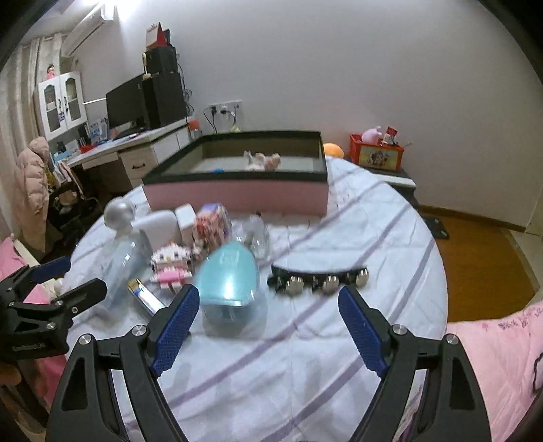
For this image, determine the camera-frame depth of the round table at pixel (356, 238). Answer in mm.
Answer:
225 millimeters
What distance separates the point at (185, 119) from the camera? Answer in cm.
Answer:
122.0 centimeters
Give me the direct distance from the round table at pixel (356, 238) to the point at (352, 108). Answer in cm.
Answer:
127.5 centimeters
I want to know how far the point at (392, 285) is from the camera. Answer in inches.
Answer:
6.7 inches
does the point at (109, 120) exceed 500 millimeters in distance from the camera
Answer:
yes
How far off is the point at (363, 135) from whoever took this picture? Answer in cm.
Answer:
109.7 centimeters
